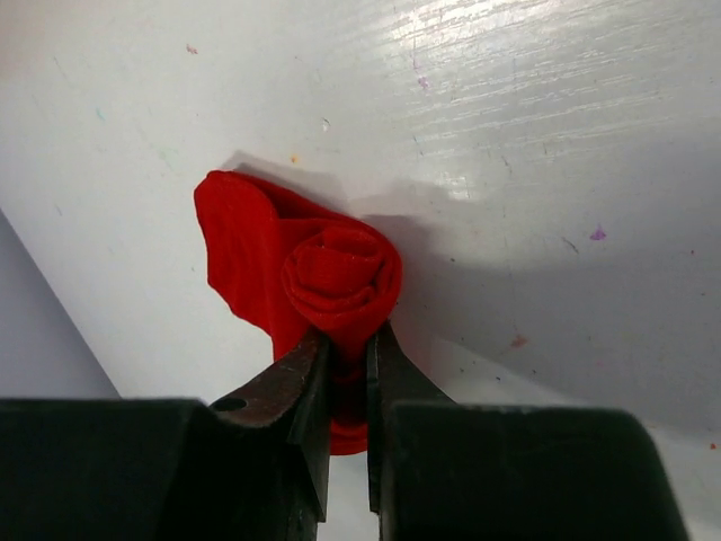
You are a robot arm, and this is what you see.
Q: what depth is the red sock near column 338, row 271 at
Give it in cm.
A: Around 12.6 centimetres.
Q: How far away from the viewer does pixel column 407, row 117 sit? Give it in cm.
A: Somewhere near 11.5 centimetres.
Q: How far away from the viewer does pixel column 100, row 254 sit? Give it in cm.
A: Estimated at 34.6 centimetres.
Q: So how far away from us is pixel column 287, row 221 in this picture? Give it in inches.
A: Pixel column 287, row 221 sits about 5.7 inches away.
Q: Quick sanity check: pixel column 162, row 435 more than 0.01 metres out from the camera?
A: yes
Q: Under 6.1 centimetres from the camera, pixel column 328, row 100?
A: no
